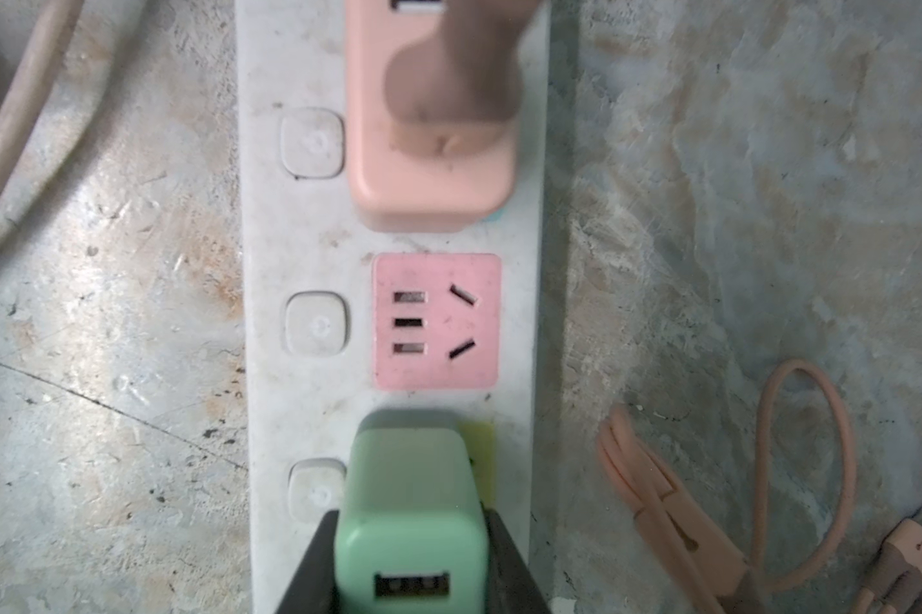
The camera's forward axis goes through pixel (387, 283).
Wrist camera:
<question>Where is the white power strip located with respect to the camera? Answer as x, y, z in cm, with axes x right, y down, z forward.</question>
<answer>(-2.5, -0.9, 10.8)</answer>
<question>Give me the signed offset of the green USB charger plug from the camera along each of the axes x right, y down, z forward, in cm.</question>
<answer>(0.0, 3.7, 7.0)</answer>
